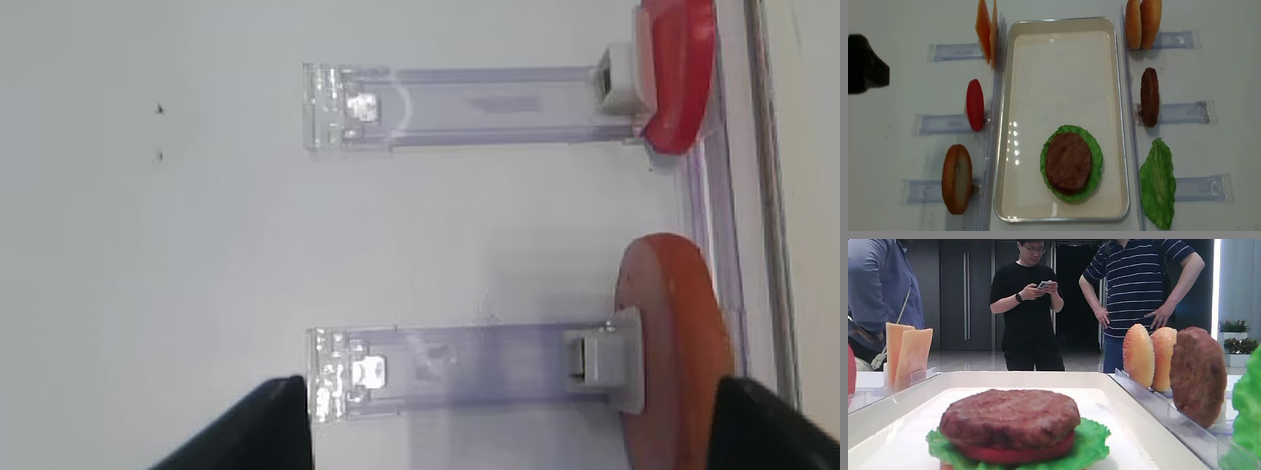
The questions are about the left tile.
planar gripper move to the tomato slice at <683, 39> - Right 6.5 cm / up 3.2 cm
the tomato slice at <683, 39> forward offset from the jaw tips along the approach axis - 18.4 cm
